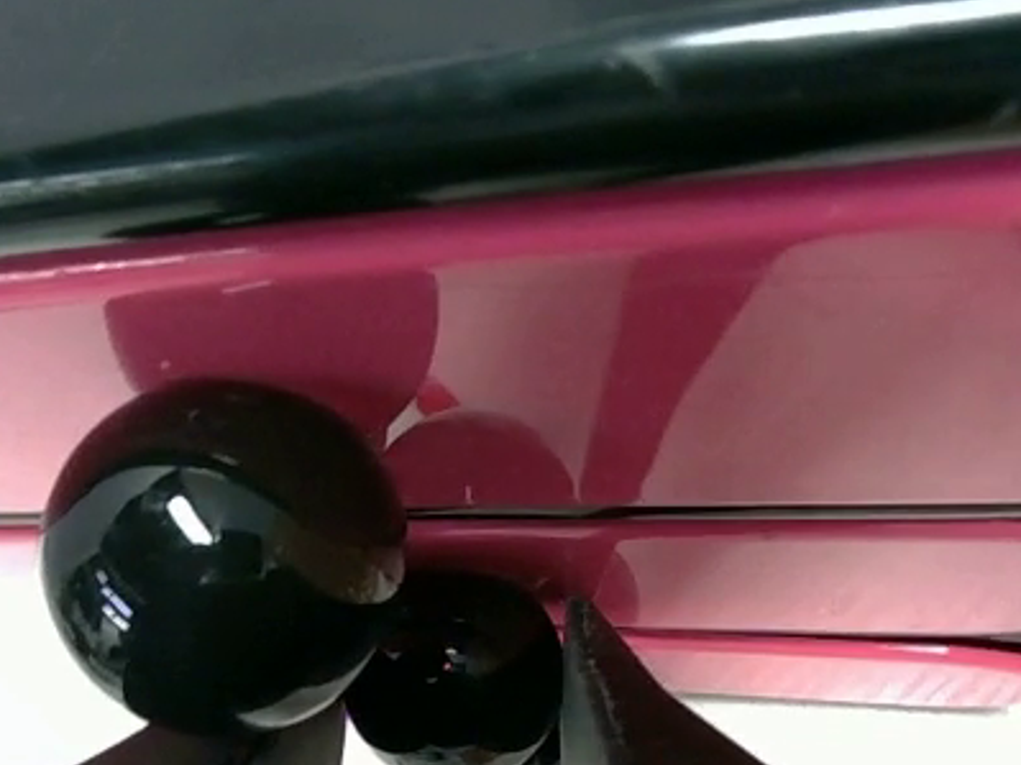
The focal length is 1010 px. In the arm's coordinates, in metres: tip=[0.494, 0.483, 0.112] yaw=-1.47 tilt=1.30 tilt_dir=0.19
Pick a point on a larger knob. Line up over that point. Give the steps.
Larger knob: at (223, 556)
Where the gripper would land: (457, 625)
Gap right in the picture ≈ 0.002 m
Gap up in the picture ≈ -0.013 m (as if seen from straight overhead; perspective puts the point's pixel above the landing spot)
Picture right, in the arm's axes = (cos(yaw), sin(yaw)) = (cos(-1.47), sin(-1.47)) = (0.101, -0.995)
Picture up, in the arm's axes = (-sin(yaw), cos(yaw)) = (0.995, 0.101)
Move = gap right × picture right + gap up × picture up = 0.002 × (0.101, -0.995) + (-0.013) × (0.995, 0.101) = (-0.013, -0.003) m
Goal = tip + move = (0.494, 0.483) + (-0.013, -0.003) = (0.481, 0.480) m
Distance to move = √((-0.013)² + (-0.003)²) = 0.013 m
Lined up to begin with (within 0.02 m)? 0.013 < 0.02, so yes
